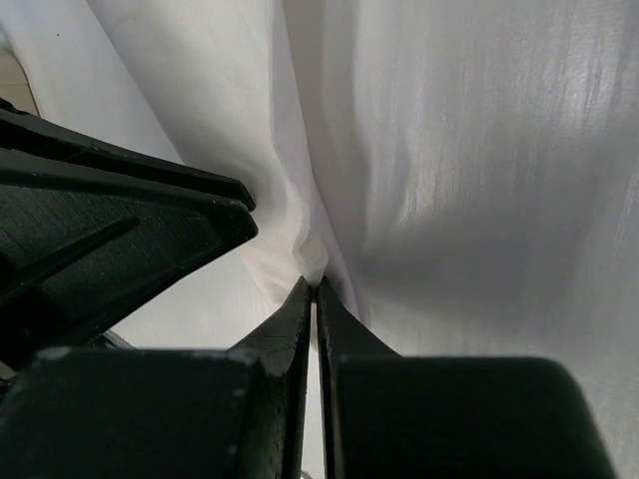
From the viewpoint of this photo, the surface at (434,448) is 2.9 cm away.
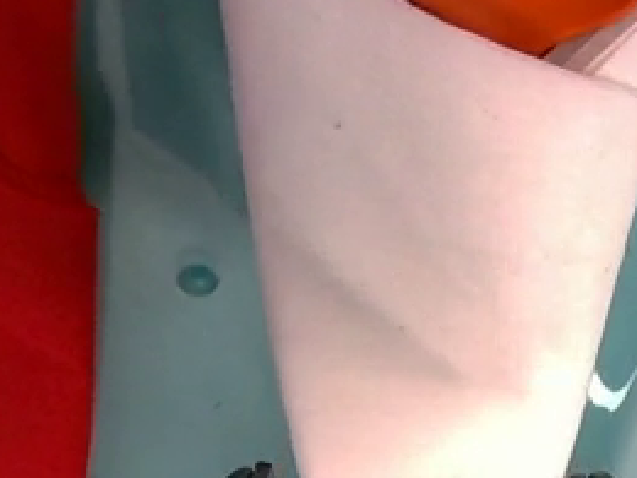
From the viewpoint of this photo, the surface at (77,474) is 18.5 cm away.
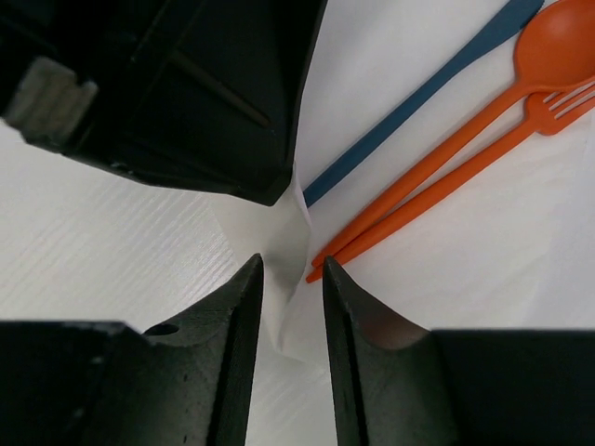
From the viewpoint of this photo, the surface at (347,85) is 17.5 cm away.
